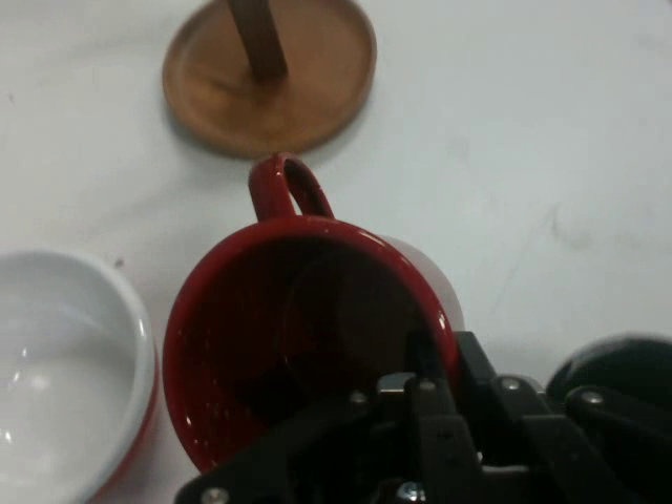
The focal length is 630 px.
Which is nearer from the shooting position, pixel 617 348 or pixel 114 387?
pixel 617 348

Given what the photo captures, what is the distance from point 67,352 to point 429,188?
234 mm

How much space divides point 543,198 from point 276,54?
19.2cm

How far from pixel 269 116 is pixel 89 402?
0.683ft

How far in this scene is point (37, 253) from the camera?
1.099 ft

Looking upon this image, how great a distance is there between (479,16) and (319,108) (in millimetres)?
136

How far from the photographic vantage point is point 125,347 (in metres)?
0.358

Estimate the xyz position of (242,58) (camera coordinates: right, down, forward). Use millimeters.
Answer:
(-66, -135, 447)

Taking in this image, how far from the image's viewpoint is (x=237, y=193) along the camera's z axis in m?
0.414

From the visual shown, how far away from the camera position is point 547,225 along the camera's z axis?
0.368 m

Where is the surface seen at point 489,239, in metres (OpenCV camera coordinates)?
(0.089, -0.007, 0.370)

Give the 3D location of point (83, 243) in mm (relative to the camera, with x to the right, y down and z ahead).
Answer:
(-164, -5, 415)

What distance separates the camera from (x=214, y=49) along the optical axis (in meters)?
0.455

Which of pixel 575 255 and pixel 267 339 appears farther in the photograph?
pixel 575 255

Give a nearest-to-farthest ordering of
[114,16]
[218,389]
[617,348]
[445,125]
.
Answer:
1. [218,389]
2. [617,348]
3. [445,125]
4. [114,16]

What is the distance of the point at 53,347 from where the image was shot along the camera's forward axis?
0.369 meters

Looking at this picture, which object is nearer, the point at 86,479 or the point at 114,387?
the point at 86,479

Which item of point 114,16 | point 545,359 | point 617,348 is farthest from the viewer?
point 114,16

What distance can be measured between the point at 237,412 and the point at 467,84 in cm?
28.6

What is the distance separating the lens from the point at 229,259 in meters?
0.191

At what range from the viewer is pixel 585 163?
381 mm

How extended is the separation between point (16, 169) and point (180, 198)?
0.127 meters

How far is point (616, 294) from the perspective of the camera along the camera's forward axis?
34.6 centimetres
